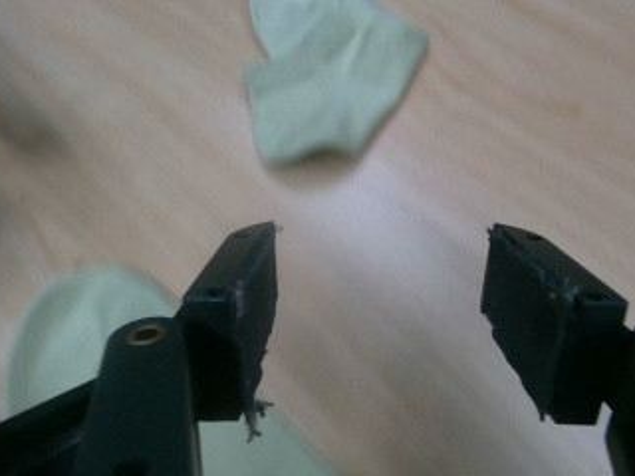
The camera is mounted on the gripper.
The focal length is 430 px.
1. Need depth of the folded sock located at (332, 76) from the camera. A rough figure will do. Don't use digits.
Twenty-three centimetres.
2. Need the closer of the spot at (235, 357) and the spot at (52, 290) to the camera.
The spot at (235, 357).
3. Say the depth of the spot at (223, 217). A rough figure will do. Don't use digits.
Twenty centimetres.
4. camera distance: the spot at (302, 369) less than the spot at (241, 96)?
Yep.
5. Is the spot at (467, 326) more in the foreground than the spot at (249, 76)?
Yep.
